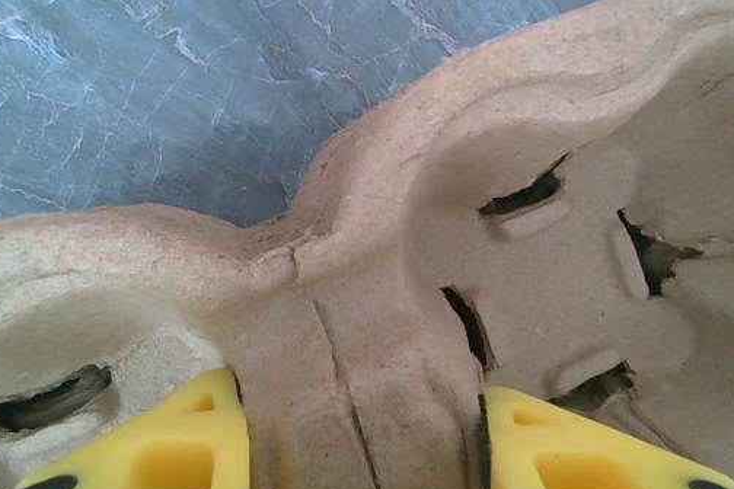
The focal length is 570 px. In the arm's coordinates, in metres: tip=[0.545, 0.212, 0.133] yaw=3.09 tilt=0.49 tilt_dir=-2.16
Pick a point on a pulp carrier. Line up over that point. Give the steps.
Pulp carrier: at (564, 192)
Spot straight below the gripper: (382, 415)
Error right in the picture ≈ 0.045 m
Error up in the picture ≈ 0.036 m
Picture right, in the arm's axes = (cos(yaw), sin(yaw)) = (cos(3.09), sin(3.09)) = (-0.999, 0.052)
Picture up, in the arm's axes = (-sin(yaw), cos(yaw)) = (-0.052, -0.999)
Move = error right × picture right + error up × picture up = 0.045 × (-0.999, 0.052) + 0.036 × (-0.052, -0.999) = (-0.047, -0.034) m
Target = tip + move = (0.545, 0.212) + (-0.047, -0.034) = (0.498, 0.178) m
Length of the move = √((-0.047)² + (-0.034)²) = 0.058 m
Lined up before moving (within 0.02 m)? 0.058 ≥ 0.02, so no
